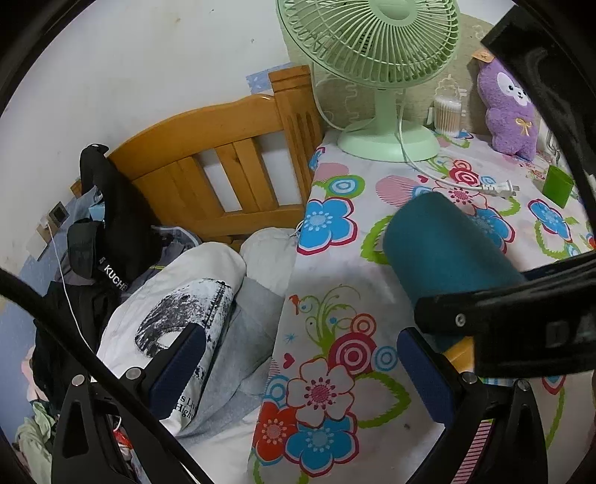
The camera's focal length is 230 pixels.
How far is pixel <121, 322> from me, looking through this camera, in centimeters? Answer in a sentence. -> As far as I can tell, pixel <121, 322> is 31.3 centimeters from the camera.
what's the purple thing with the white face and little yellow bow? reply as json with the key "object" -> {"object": "plush toy"}
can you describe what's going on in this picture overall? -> a gripper is reaching over a table with a bright flowery cover, where a pale green fan, a purple plush toy and a teal cylinder sit. to the left there's a wooden bed or bench frame with a messy pile of clothes in front of it. the wall behind is plain and whitish.
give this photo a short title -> flowery table beside a clothes pile
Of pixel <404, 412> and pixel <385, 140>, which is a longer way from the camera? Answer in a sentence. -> Comparing pixel <385, 140> and pixel <404, 412>, the more distant object is pixel <385, 140>.
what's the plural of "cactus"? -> it's "cacti", though "cactuses" is fine too.
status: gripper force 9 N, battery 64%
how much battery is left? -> 64%
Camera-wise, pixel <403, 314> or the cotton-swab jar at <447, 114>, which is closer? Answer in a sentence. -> Measured from the camera, the closer of pixel <403, 314> and the cotton-swab jar at <447, 114> is pixel <403, 314>.
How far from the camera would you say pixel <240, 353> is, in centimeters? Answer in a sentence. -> Seen from the camera, pixel <240, 353> lies at a depth of 29.0 centimeters.
